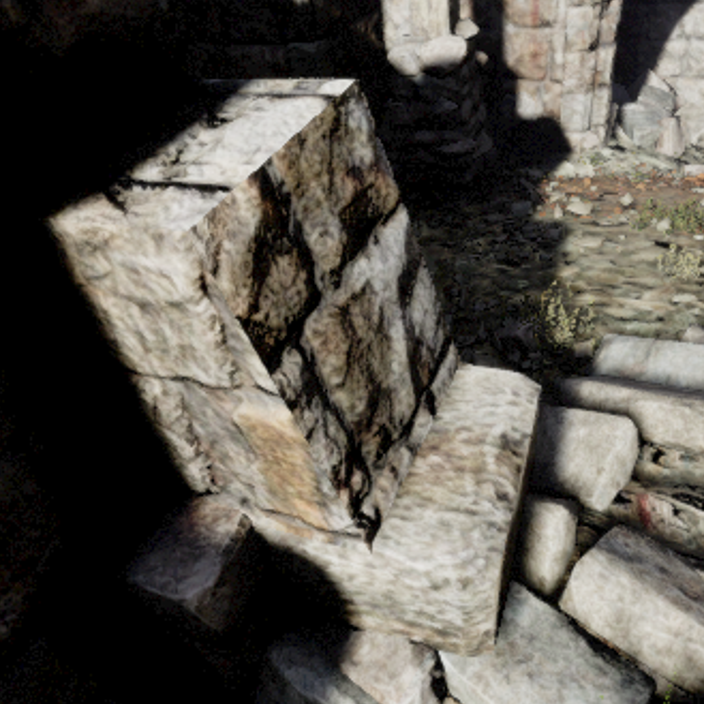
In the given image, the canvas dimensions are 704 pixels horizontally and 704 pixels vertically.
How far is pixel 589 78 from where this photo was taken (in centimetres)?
589

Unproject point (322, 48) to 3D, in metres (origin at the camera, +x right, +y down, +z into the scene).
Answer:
(-0.27, -2.54, 5.75)

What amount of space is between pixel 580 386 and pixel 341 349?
1.60m

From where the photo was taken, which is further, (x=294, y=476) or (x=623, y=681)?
(x=623, y=681)

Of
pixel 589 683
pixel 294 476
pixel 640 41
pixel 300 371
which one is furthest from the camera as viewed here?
pixel 640 41

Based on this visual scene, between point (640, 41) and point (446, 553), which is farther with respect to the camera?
point (640, 41)

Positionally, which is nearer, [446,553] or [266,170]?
[266,170]

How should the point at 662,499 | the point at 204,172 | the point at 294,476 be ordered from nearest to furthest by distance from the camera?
the point at 204,172 → the point at 294,476 → the point at 662,499

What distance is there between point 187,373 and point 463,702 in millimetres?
1261

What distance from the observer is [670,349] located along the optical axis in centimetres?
331

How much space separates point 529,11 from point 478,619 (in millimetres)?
5444

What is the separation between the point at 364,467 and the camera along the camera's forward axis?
1.81 meters

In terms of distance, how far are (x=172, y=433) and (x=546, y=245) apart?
3.48 m

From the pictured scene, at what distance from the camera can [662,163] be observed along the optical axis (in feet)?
20.5

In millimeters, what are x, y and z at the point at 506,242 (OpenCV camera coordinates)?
(1038, -742, 4738)

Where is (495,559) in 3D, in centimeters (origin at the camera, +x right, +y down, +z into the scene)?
(37, 54, 180)

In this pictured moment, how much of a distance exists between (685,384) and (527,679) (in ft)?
5.81

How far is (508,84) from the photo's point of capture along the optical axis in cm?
628

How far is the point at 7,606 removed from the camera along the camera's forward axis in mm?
1625

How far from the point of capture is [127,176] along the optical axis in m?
1.53

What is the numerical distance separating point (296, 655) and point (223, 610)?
0.34 m

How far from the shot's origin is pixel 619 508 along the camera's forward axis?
8.16 ft

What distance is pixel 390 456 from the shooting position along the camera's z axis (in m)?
1.92
